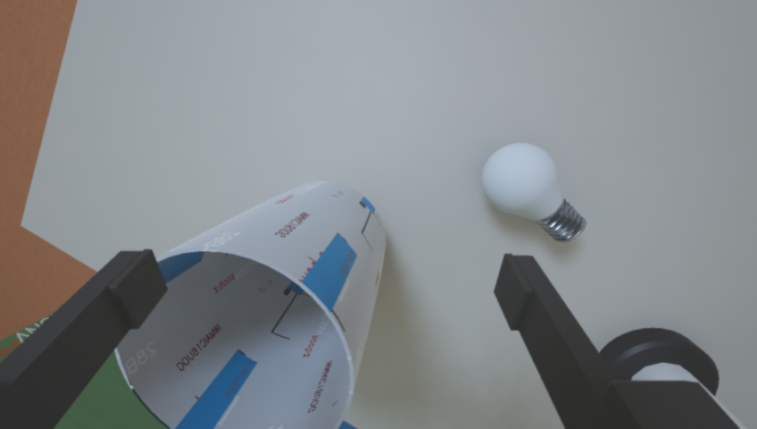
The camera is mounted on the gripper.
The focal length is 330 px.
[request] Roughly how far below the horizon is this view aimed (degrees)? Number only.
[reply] 72
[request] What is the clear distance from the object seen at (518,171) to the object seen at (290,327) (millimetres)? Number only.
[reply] 85
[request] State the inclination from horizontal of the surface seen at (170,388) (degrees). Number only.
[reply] 90
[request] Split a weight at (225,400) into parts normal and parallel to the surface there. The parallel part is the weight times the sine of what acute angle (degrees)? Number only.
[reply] 90
